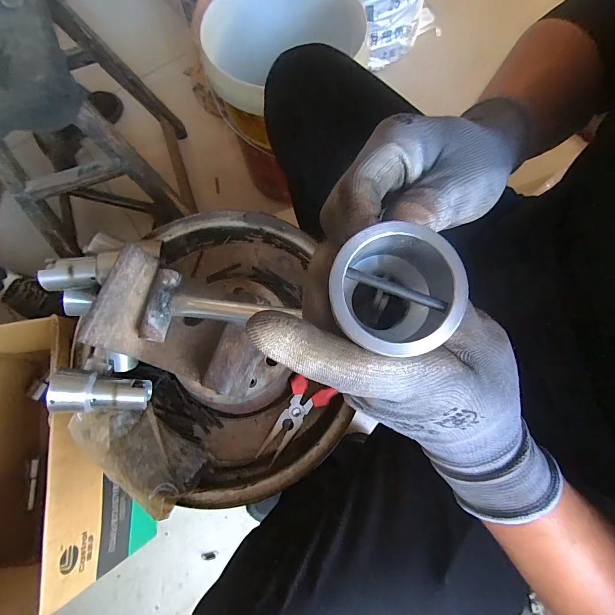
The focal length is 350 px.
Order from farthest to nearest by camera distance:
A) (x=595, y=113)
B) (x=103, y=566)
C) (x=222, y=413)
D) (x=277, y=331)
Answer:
1. (x=103, y=566)
2. (x=222, y=413)
3. (x=595, y=113)
4. (x=277, y=331)

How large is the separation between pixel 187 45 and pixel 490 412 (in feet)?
4.20

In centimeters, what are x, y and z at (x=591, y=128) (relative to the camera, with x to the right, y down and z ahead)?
(24.6, -15.5, 30.1)

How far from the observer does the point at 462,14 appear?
1026mm

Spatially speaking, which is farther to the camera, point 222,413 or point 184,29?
point 184,29

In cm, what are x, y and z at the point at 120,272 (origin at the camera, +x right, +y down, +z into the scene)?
(-18.1, -3.4, 33.6)

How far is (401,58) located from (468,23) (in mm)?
248

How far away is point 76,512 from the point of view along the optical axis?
0.48 meters

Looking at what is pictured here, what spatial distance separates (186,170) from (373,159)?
85.1 centimetres

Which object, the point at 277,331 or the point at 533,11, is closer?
the point at 277,331

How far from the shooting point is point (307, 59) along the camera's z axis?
0.42 m

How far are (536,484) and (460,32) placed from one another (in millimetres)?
1277

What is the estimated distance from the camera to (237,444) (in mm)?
415

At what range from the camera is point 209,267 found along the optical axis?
467 millimetres

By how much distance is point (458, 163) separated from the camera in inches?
6.93

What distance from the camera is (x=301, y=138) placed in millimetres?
495

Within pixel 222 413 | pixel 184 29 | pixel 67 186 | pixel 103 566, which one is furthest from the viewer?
pixel 184 29

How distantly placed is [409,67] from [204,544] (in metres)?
1.32

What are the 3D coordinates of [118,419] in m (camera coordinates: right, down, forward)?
(-0.215, 0.128, 0.395)

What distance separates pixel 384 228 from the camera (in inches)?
5.07

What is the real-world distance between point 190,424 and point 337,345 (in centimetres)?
35.5

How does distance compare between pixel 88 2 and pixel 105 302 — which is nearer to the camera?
pixel 105 302

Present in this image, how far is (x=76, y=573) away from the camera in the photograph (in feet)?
1.50
